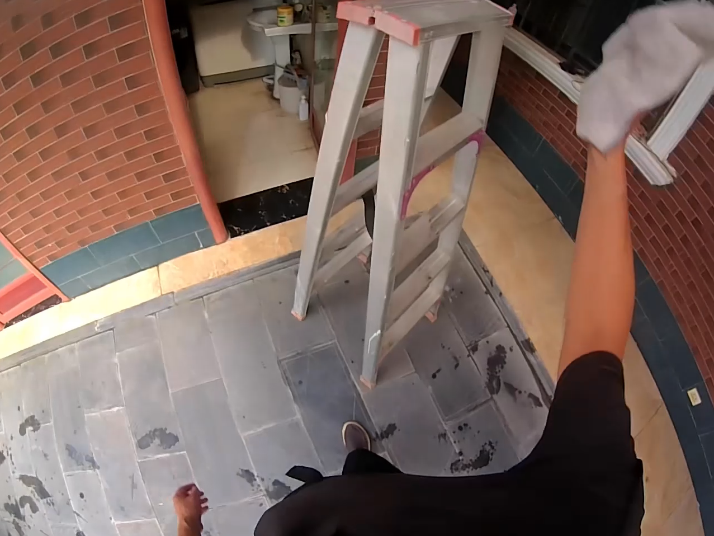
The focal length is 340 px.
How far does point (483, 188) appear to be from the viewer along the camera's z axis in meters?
2.043

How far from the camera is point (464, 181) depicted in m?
0.943

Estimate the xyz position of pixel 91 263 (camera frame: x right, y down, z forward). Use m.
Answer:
(-1.449, -0.017, 1.448)

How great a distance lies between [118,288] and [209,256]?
0.606 meters

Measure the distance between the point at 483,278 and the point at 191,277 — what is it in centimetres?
158.3

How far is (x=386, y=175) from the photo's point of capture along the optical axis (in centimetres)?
63.1

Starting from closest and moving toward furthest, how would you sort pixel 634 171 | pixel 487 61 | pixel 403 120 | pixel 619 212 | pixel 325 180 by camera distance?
pixel 619 212
pixel 403 120
pixel 487 61
pixel 325 180
pixel 634 171

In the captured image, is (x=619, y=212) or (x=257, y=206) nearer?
(x=619, y=212)

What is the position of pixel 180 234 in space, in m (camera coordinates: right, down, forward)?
(-0.934, -0.172, 1.634)

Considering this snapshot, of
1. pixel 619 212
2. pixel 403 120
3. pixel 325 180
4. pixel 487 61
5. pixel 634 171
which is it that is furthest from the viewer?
pixel 634 171

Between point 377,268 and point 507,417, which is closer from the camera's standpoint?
point 377,268

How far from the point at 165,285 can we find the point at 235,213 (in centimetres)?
57.5

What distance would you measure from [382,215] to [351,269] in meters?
1.034

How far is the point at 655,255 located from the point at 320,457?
2076 mm

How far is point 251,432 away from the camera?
4.454 feet

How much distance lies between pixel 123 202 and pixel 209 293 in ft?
2.162

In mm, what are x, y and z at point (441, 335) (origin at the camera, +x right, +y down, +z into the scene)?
(419, 335, 1648)

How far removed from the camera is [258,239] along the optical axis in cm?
182.9

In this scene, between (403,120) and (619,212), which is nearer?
(619,212)

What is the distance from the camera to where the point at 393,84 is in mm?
496

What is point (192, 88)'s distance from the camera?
2474 millimetres

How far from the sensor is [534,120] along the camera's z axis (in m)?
1.967

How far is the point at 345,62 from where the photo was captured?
0.528m
